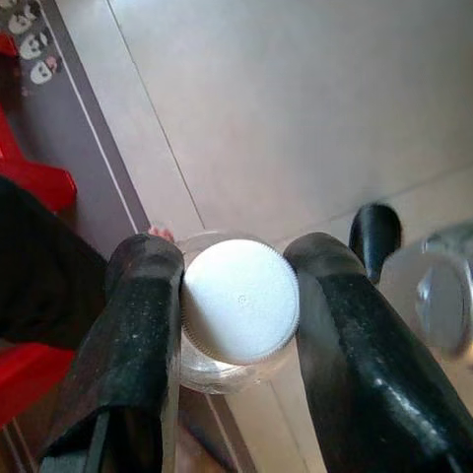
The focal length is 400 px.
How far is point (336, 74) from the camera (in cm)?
61.5
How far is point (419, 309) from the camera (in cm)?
29.7
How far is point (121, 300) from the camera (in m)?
0.070
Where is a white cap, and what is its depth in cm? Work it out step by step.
Location: (240, 290)
Edge pixels: (239, 239), (239, 364)
Size in pixels = 364 - 239 = 125 px
Actual size ≈ 2.7 cm
Distance = focal length · actual size / size in pixels = 400 · 2.7 / 125 = 8.6 cm
